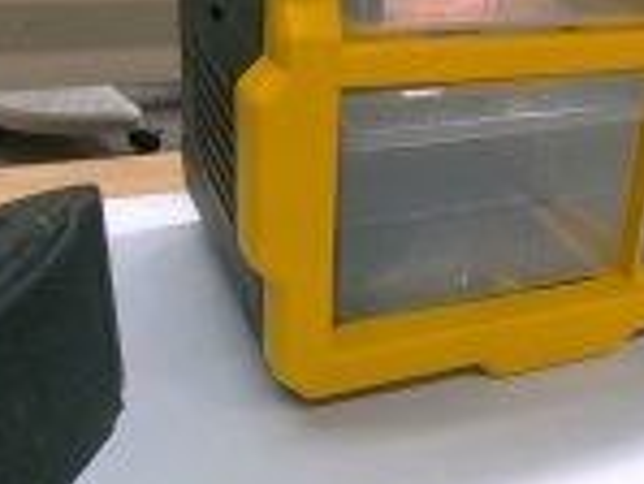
Does the surface at x=218, y=136 appear deeper in the image than the surface at x=192, y=213? Answer in JSON.
Answer:
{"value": false}
Can you tell me which is farther away, the surface at x=54, y=140 or the surface at x=352, y=183? Answer in JSON.
Answer:
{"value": "surface at x=54, y=140"}
Q: distance between the surface at x=218, y=136 and the surface at x=352, y=183 (m)? Answer in JSON.
Answer:
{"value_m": 0.050}
Need depth of the surface at x=188, y=153 from the camera. Measure in m. Answer in JSON.
Answer:
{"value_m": 0.386}
Of the surface at x=62, y=464 and the surface at x=434, y=170, which one is farther from the camera? Answer in JSON.
Answer:
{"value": "surface at x=434, y=170"}
